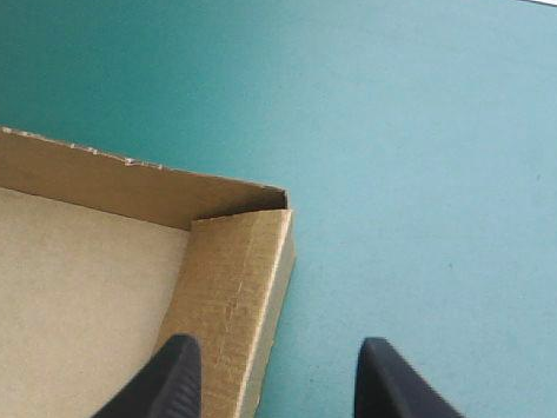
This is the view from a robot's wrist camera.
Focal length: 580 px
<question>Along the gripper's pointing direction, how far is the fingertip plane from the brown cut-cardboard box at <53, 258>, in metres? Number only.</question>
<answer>0.255</answer>
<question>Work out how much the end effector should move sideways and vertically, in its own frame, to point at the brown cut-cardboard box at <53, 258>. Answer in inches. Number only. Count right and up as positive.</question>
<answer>[-5.8, -3.4]</answer>
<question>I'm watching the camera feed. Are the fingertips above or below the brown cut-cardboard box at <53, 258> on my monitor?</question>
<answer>below</answer>
